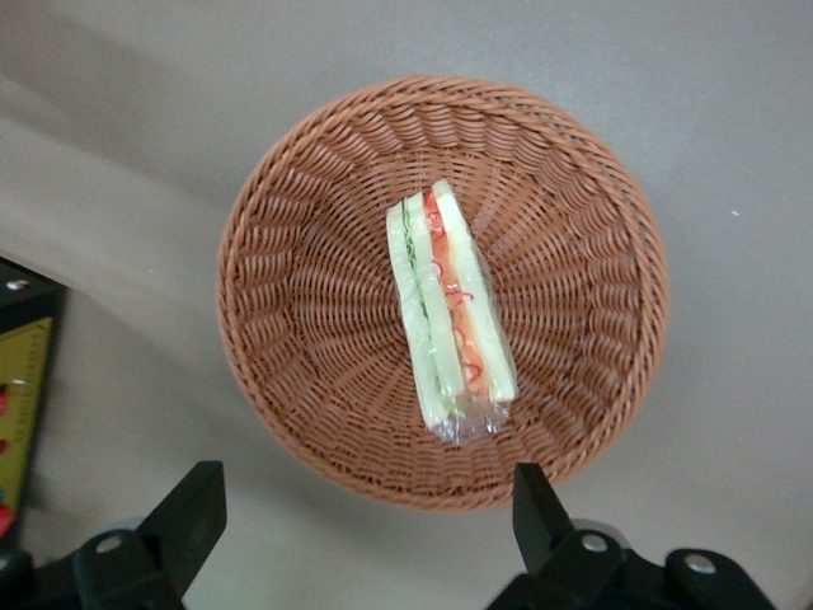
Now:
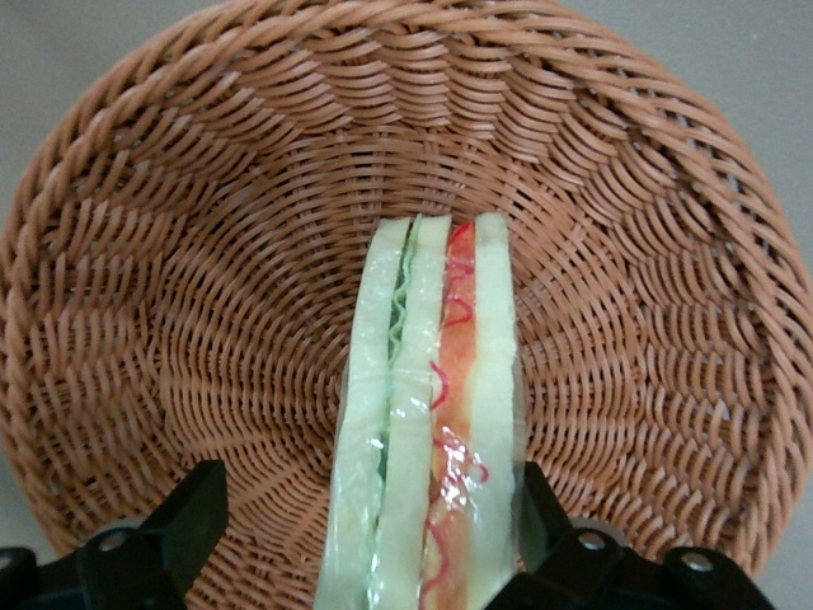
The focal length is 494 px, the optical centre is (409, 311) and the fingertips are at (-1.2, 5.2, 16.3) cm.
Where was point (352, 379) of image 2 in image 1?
[398, 283]
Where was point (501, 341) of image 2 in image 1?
[461, 237]
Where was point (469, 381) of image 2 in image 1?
[451, 260]
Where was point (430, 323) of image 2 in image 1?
[426, 243]
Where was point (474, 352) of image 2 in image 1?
[449, 247]
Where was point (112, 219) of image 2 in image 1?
[269, 234]
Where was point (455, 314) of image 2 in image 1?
[436, 235]
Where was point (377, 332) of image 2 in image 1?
[402, 259]
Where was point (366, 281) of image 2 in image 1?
[390, 239]
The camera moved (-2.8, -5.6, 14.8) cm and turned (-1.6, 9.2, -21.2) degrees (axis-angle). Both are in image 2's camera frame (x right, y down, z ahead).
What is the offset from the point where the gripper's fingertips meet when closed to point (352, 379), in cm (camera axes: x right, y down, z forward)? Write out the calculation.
Same point in image 1: (398, 283)
Lens distortion: small
With the camera's turn undone = (398, 283) rotated by (1.6, -9.2, 21.2) degrees = (333, 252)
Parallax in y = 252 - 379 = -127 px
Pixels from centre = 252 - 311 = -59 px
Depth = (focal length * move down - pixels from centre * move ahead) / parallax = (494 * (-5.6) - (-59) * 14.8) / (-127) = (-2766.4 - (-873.2)) / (-127) = -1893.2 / (-127) = 14.9 cm
Right of the camera = (x - centre x) * depth / focal length = (352 - 409) * 14.9 / 494 = -1.7 cm
Down from the camera = (y - centre y) * depth / focal length = (379 - 311) * 14.9 / 494 = 2.1 cm
Offset = (right, down, depth) - fingertips = (-1.7, 2.1, 14.9) - (-1.2, 5.2, 16.3) = (-0.5, -3.1, -1.4) cm
Between the fingers? no
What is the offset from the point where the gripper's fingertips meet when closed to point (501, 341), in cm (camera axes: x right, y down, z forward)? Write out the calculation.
Same point in image 1: (461, 237)
Lens distortion: small
With the camera's turn undone = (461, 237) rotated by (1.6, -9.2, 21.2) degrees = (409, 233)
Parallax in y = 233 - 341 = -108 px
Pixels from centre = 233 - 311 = -78 px
Depth = (focal length * move down - pixels from centre * move ahead) / parallax = (494 * (-5.6) - (-78) * 14.8) / (-108) = (-2766.4 - (-1154.4)) / (-108) = -1612 / (-108) = 14.9 cm
Right of the camera = (x - centre x) * depth / focal length = (501 - 409) * 14.9 / 494 = 2.8 cm
Down from the camera = (y - centre y) * depth / focal length = (341 - 311) * 14.9 / 494 = 0.9 cm
Offset = (right, down, depth) - fingertips = (2.8, 0.9, 14.9) - (-1.2, 5.2, 16.3) = (4.0, -4.3, -1.4) cm
Between the fingers? no
